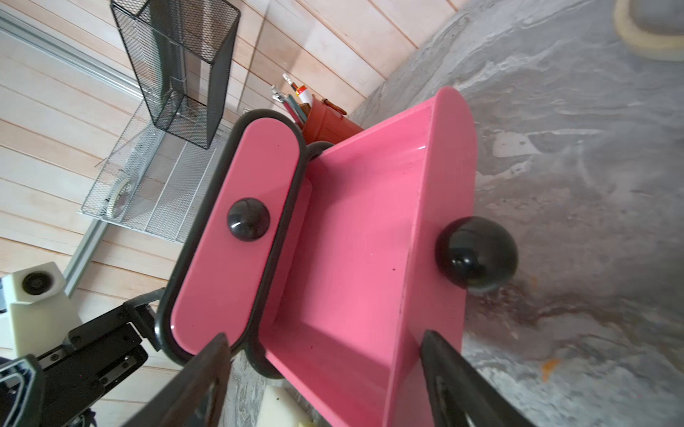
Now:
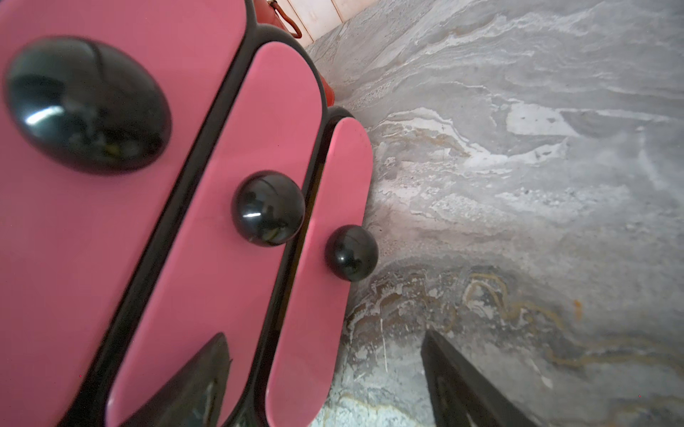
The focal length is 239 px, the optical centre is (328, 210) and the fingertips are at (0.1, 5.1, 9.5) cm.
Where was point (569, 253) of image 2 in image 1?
[530, 243]
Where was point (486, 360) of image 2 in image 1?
[478, 325]
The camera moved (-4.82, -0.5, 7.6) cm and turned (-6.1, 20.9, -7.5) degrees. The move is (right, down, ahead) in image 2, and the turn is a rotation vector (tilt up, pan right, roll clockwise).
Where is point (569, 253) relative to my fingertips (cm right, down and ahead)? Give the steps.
Same point in image 1: (530, 243)
Lens distortion: small
With the camera's turn undone = (530, 243) rotated by (6.1, -20.9, 7.5) degrees = (407, 229)
Parallax in x = 407 - 569 = -162 px
Pixels from centre = 407 - 328 = 79 px
Depth = (focal length * move right - pixels from centre * move ahead) / parallax = (239 * (-4.82) - 79 * 7.6) / (-162) = (-1151.98 - 600.4) / (-162) = -1752.38 / (-162) = 10.8 cm
Right of the camera ~ 11.0 cm
Down from the camera ~ 1.8 cm
From the fingertips = (right, down, depth) - fingertips = (11.0, 1.8, 10.8) - (0.1, 5.1, 9.5) = (10.9, -3.3, 1.3) cm
Between the fingers? no
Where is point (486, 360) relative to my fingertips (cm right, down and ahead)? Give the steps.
Same point in image 1: (478, 325)
Lens distortion: small
With the camera's turn undone = (478, 325) rotated by (6.1, -20.9, 7.5) degrees = (361, 293)
Parallax in x = 361 - 486 = -125 px
Pixels from centre = 361 - 328 = 33 px
Depth = (focal length * move right - pixels from centre * move ahead) / parallax = (239 * (-4.82) - 33 * 7.6) / (-125) = (-1151.98 - 250.8) / (-125) = -1402.78 / (-125) = 11.2 cm
Right of the camera ~ 7.4 cm
Down from the camera ~ 6.6 cm
From the fingertips = (right, down, depth) - fingertips = (7.4, 6.6, 11.2) - (0.1, 5.1, 9.5) = (7.3, 1.5, 1.7) cm
Between the fingers? no
